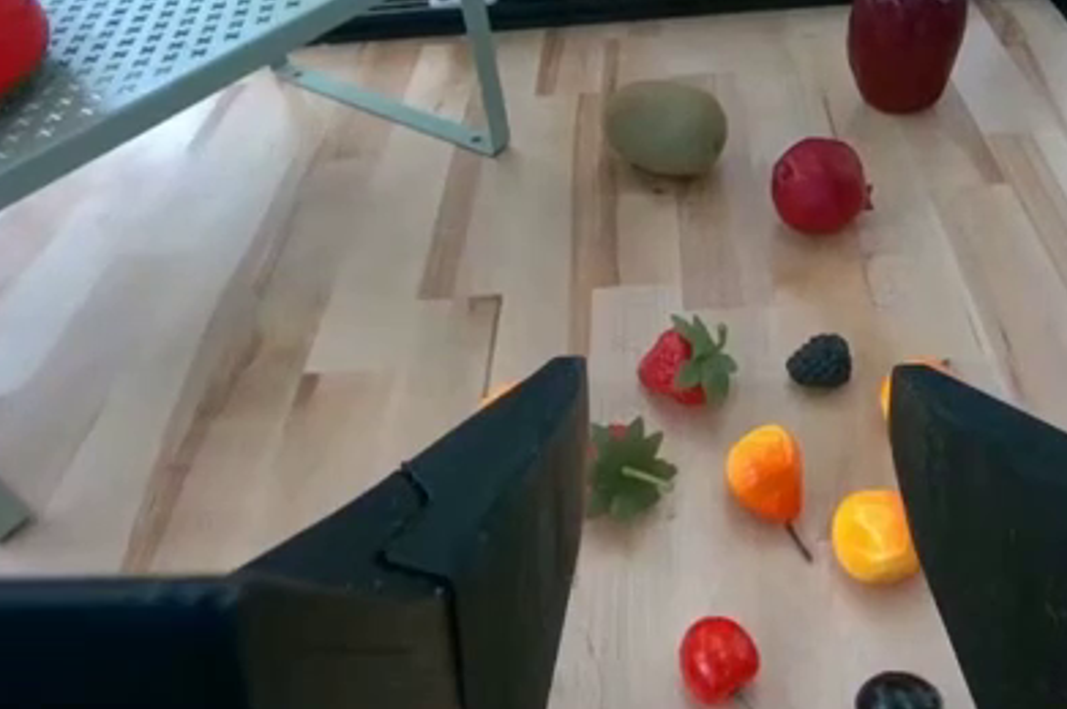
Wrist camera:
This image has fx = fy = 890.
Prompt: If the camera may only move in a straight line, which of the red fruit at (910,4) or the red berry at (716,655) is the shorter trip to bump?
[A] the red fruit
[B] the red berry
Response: B

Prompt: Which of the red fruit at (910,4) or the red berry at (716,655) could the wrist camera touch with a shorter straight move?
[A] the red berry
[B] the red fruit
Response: A

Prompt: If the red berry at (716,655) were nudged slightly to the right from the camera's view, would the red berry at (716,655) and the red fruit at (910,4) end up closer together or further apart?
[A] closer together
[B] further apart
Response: A

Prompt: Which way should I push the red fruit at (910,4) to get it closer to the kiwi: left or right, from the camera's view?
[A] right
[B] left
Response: B

